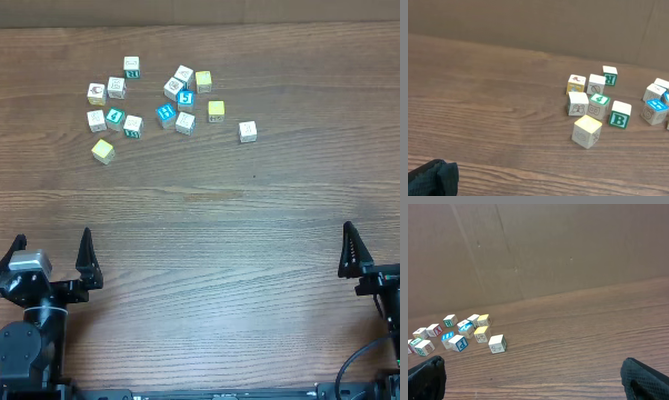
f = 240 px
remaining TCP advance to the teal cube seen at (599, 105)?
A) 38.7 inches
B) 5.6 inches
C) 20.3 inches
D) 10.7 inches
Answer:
D
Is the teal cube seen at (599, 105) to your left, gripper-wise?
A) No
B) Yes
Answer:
A
